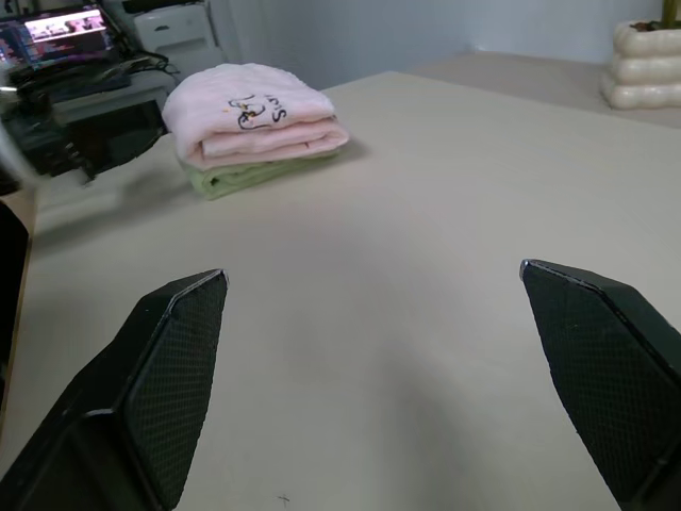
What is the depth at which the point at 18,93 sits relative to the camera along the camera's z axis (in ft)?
1.043

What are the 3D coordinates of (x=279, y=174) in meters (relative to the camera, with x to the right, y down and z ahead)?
(-0.060, -0.088, 0.453)

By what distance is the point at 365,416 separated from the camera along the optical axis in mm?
192

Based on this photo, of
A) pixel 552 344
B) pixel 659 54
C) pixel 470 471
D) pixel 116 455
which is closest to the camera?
pixel 116 455

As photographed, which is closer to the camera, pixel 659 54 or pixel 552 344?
pixel 552 344

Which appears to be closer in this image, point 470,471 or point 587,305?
point 587,305

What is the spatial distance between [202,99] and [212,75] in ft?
0.207

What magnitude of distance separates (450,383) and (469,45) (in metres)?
0.817

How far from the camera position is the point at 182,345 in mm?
72

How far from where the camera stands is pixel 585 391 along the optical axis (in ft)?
0.248

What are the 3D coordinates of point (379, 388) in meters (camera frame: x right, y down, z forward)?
(0.021, 0.064, 0.203)

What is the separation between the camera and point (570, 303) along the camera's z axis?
0.080m

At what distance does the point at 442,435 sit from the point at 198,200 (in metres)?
0.343

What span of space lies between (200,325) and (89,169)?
0.346 m

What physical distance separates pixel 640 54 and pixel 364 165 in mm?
320

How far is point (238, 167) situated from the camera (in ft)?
1.399

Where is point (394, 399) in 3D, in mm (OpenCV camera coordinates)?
(28, 67, 197)

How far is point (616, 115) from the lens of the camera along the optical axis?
46.0 centimetres

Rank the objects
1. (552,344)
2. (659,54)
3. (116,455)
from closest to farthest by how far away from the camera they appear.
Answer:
(116,455) → (552,344) → (659,54)

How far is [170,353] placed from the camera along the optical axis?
67 millimetres

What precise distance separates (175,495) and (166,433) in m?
0.012

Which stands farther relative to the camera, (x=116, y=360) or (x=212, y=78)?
(x=212, y=78)

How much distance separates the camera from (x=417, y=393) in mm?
197
